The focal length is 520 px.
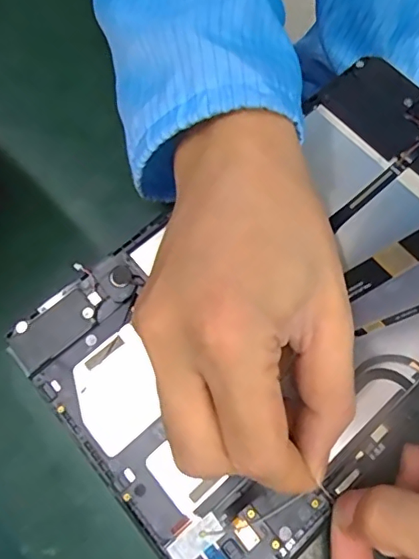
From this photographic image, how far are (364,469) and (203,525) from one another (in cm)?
7.0

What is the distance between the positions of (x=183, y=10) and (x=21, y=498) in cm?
23.7

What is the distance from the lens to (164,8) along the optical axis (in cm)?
24.9

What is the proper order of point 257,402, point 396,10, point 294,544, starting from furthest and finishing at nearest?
point 396,10 > point 294,544 > point 257,402

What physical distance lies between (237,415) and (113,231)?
162 mm

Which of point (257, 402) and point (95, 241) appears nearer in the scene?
point (257, 402)

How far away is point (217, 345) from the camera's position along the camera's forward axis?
0.525ft

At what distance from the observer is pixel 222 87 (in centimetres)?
20.8

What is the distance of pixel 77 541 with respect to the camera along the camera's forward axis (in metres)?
0.249

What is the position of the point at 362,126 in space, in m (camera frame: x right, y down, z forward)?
(0.083, -0.082, 0.268)

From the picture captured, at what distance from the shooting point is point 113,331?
0.249 m

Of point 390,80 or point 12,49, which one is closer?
point 390,80

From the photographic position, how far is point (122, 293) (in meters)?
0.252

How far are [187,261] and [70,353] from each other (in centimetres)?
9.3

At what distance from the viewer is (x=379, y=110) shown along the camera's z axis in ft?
0.881

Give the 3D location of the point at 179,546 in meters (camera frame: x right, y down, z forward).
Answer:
(-0.010, 0.105, 0.218)

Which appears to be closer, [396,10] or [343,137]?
[343,137]

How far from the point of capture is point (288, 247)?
0.583ft

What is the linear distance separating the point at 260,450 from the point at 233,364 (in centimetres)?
3.2

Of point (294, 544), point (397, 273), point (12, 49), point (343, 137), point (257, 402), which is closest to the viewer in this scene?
point (257, 402)

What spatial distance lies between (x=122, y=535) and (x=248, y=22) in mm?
239

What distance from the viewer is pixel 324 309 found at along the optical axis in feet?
0.633

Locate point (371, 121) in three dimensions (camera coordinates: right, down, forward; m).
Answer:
(0.088, -0.086, 0.268)
